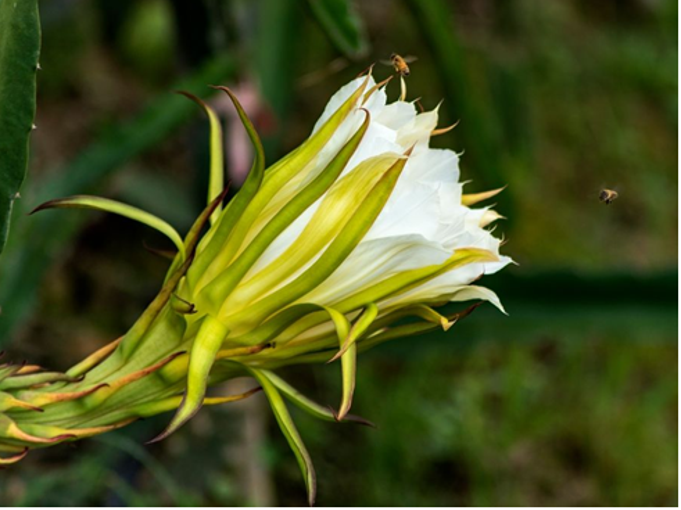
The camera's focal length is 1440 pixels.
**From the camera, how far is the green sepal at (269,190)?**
0.626 m

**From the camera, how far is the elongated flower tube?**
0.633 m

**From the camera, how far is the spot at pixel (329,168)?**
0.608 m

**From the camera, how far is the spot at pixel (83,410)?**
0.652 m

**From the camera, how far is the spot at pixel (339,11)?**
0.886 m

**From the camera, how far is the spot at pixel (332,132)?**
0.621 m

